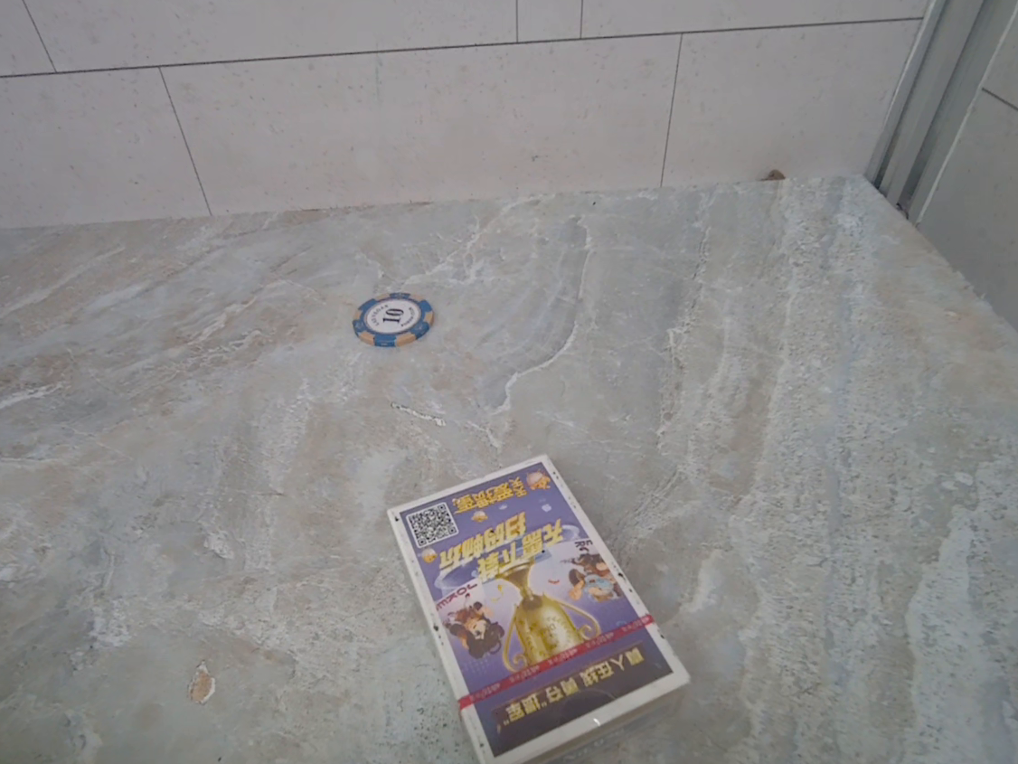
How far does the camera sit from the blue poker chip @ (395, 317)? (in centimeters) 30.8
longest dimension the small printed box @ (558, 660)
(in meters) 0.088
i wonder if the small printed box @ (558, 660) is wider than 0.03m yes
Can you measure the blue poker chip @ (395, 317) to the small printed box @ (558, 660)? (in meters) 0.199
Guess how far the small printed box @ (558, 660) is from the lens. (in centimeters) 16.7
